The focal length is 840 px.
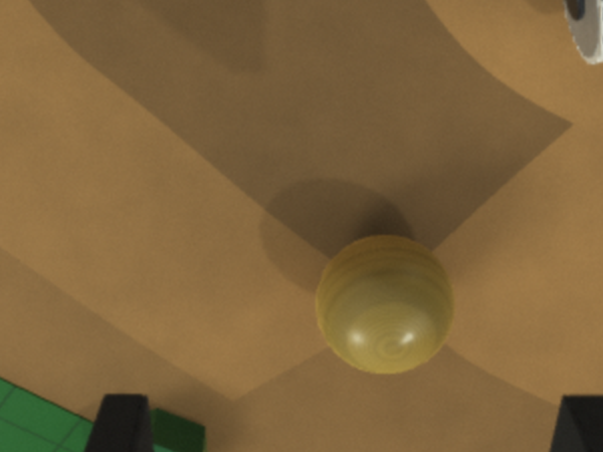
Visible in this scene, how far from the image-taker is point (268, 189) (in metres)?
0.193

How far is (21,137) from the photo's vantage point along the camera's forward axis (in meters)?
0.184

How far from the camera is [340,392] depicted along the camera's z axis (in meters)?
0.226

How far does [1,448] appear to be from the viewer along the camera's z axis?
0.232 m

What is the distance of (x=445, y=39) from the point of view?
6.93 inches

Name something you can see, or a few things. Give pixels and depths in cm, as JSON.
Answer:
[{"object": "ball", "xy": [384, 304], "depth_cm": 17.5}]

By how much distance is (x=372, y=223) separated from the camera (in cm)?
19.8

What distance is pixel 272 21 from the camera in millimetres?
173
